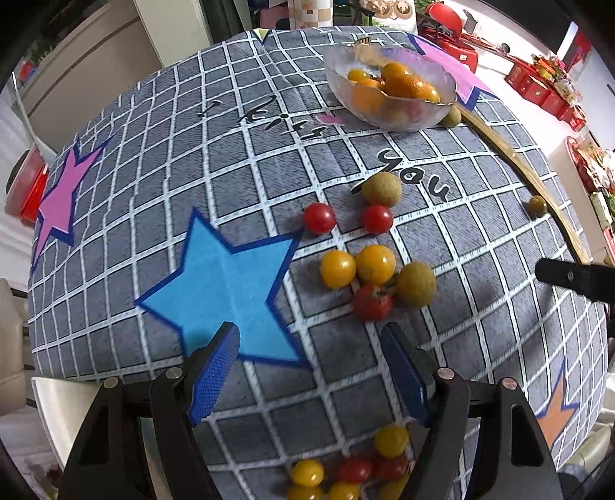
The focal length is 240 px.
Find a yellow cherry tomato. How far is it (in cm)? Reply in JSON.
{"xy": [374, 261], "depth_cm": 13.0}
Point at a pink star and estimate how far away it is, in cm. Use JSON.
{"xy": [466, 89], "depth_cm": 20.4}
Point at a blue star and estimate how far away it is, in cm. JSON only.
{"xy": [221, 282], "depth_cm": 14.8}
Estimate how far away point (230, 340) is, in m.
0.099
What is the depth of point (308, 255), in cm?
15.2
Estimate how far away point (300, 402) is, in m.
0.127
